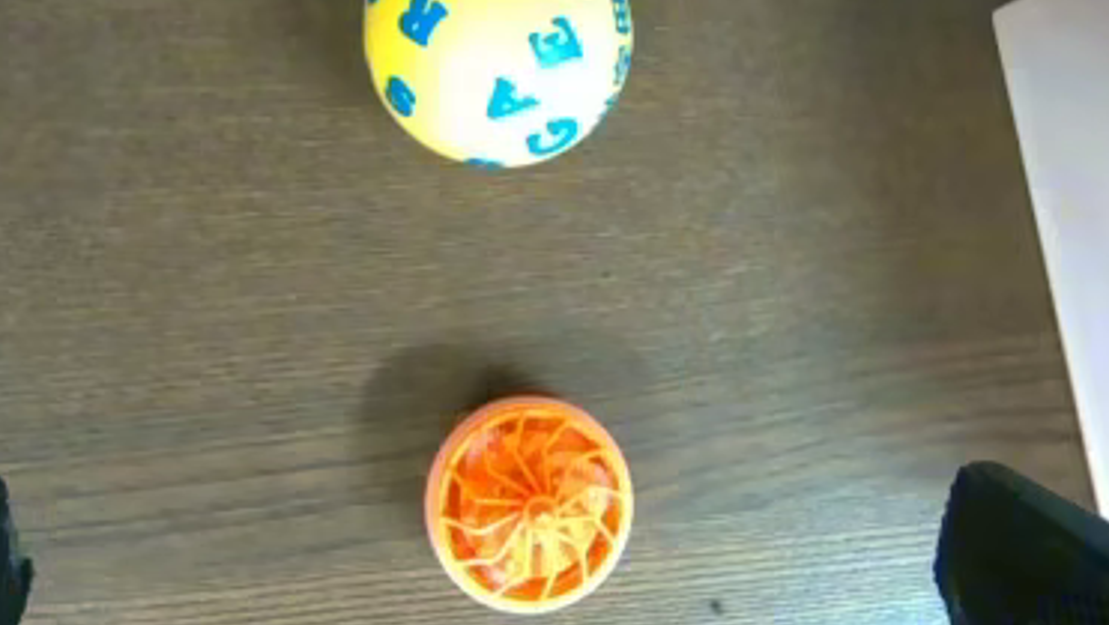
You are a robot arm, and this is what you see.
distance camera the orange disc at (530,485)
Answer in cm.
That's 23.7 cm.
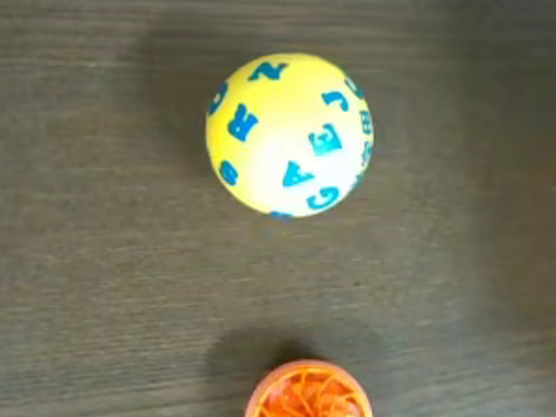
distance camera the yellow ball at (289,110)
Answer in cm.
That's 21.6 cm.
